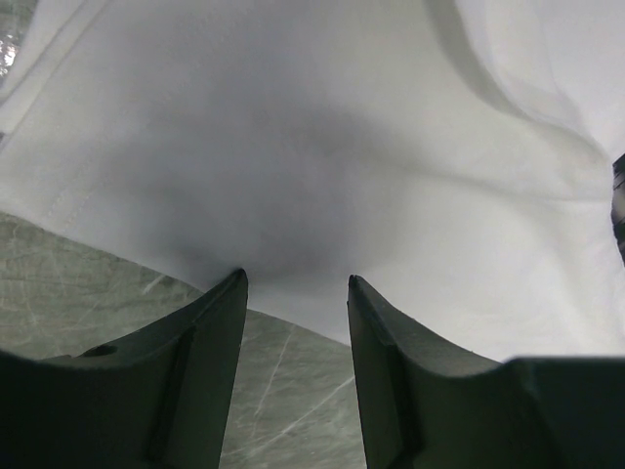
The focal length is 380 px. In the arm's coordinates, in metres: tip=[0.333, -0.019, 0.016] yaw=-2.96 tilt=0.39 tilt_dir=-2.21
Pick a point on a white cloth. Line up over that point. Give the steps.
White cloth: pixel (424, 147)
Spot straight below the gripper: (290, 268)
Error right in the image ≈ 0.049 m
Error up in the image ≈ 0.048 m
Image right, in the arm's axes = (cos(yaw), sin(yaw)) = (cos(-2.96), sin(-2.96)) = (-0.984, -0.181)
Image up, in the arm's axes = (-sin(yaw), cos(yaw)) = (0.181, -0.984)
Move = error right × image right + error up × image up = 0.049 × (-0.984, -0.181) + 0.048 × (0.181, -0.984) = (-0.040, -0.056) m
Goal = tip + move = (0.333, -0.019) + (-0.040, -0.056) = (0.293, -0.075) m
Distance to move = √((-0.040)² + (-0.056)²) = 0.069 m
Lined up before moving (within 0.02 m)? 0.069 ≥ 0.02, so no
